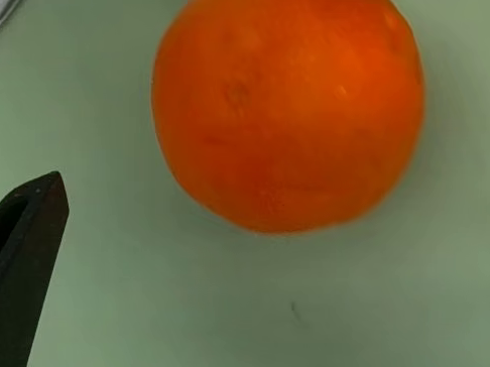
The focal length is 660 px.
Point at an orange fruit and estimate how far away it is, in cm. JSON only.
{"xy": [285, 64], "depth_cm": 14.9}
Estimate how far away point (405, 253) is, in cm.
22.1
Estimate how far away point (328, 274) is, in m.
0.229
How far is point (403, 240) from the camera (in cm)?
22.1
